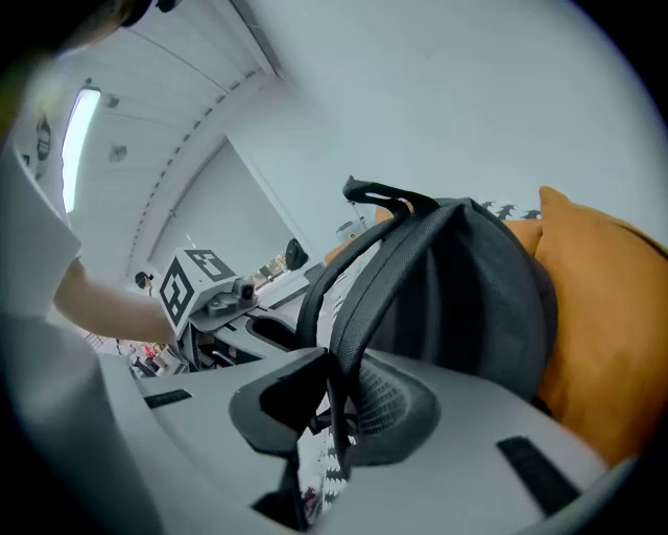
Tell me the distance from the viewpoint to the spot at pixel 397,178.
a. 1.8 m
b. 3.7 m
a. 1.8 m
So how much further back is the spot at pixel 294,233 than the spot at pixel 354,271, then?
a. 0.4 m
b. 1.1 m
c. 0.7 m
b. 1.1 m
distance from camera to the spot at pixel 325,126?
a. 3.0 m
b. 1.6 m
b. 1.6 m
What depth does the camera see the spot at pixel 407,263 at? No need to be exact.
0.1 m.
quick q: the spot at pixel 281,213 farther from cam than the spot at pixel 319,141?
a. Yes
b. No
a. Yes
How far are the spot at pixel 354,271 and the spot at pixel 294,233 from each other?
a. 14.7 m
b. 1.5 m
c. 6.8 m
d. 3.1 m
b. 1.5 m
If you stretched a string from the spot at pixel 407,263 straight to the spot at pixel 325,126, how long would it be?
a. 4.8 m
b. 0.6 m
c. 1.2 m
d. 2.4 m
d. 2.4 m
